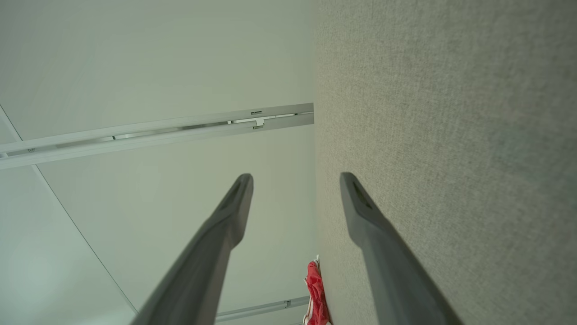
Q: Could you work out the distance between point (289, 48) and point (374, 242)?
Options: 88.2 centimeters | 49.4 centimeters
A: 49.4 centimeters
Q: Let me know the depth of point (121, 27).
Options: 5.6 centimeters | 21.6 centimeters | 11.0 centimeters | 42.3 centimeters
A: 42.3 centimeters
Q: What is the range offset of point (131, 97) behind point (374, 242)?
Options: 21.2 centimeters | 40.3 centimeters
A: 40.3 centimeters
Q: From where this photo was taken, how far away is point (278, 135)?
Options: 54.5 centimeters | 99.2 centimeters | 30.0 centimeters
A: 54.5 centimeters
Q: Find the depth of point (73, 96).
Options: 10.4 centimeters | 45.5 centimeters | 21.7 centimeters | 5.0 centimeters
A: 45.5 centimeters
